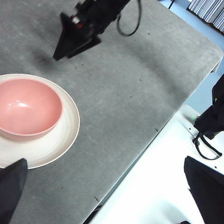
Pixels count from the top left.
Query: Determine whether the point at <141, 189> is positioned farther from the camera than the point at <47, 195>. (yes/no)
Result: yes
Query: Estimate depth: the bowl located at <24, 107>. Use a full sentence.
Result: Along the camera's viewing axis, the bowl located at <24, 107> is 40.8 centimeters out.
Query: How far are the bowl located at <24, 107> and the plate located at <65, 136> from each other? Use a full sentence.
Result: The estimated distance from the plate located at <65, 136> to the bowl located at <24, 107> is 10.0 centimeters.
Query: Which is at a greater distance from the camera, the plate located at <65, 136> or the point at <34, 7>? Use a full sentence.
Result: Comparing the point at <34, 7> and the plate located at <65, 136>, the more distant object is the point at <34, 7>.
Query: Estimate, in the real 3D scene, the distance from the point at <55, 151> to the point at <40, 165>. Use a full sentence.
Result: The vector from the point at <55, 151> to the point at <40, 165> has a length of 3.7 centimeters.
